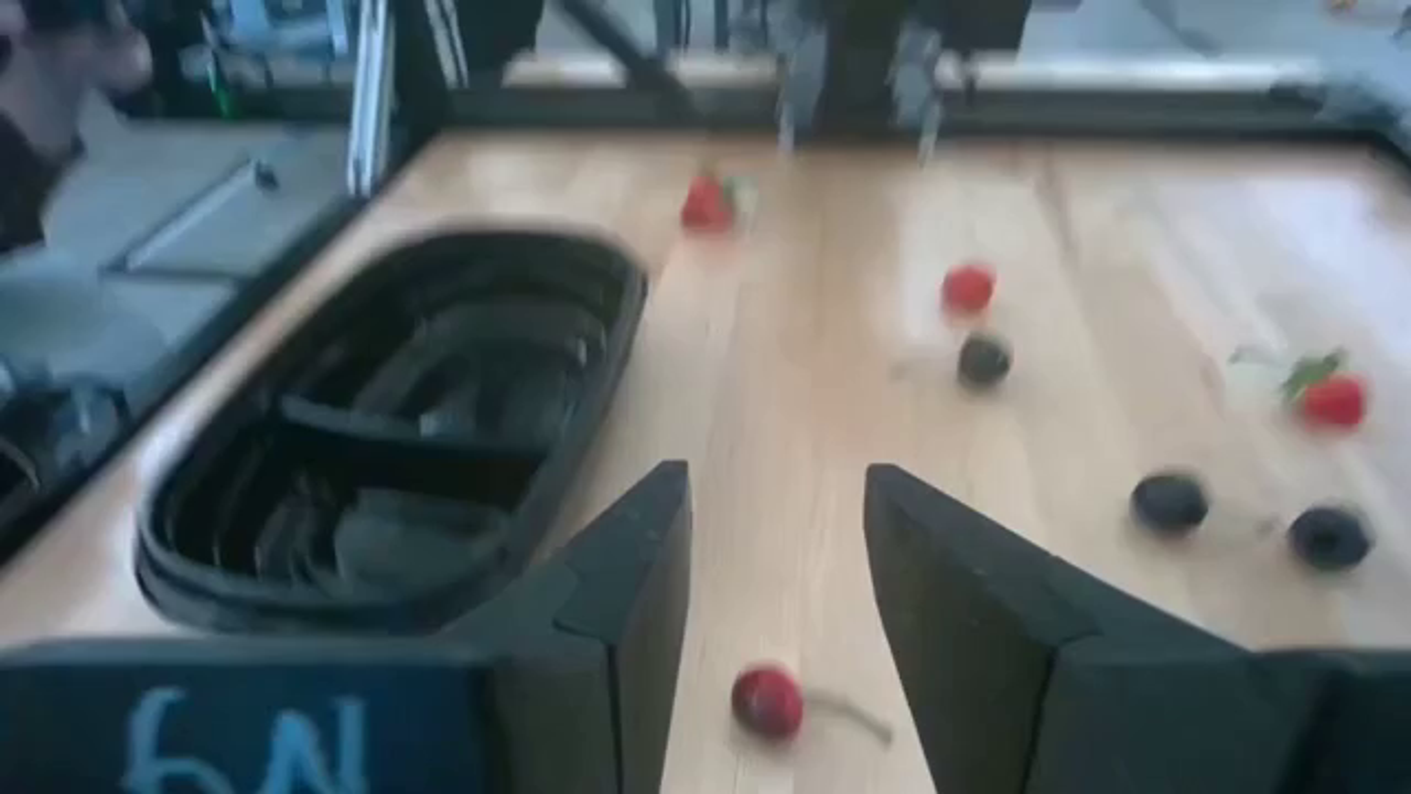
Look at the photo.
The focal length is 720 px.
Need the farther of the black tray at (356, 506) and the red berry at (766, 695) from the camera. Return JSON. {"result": "black tray"}
